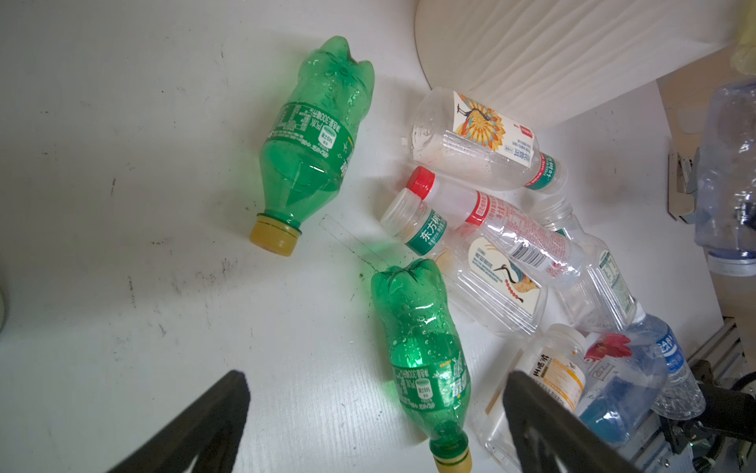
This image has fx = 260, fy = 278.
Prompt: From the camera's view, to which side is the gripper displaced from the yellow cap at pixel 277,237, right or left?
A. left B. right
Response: B. right

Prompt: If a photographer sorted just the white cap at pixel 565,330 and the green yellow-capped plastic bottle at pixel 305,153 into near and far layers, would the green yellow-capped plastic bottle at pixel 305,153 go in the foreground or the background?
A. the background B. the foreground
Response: B. the foreground

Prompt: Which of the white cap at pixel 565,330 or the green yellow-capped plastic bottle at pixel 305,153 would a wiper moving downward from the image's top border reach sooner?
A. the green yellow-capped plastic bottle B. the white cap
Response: A. the green yellow-capped plastic bottle

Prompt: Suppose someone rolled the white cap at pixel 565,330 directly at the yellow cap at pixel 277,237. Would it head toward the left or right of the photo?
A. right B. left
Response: B. left

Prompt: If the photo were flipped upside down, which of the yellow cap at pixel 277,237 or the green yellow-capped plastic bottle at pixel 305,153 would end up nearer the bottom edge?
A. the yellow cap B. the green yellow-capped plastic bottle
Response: B. the green yellow-capped plastic bottle

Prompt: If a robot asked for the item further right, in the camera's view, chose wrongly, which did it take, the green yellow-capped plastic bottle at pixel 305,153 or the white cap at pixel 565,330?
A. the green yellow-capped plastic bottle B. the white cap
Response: A. the green yellow-capped plastic bottle

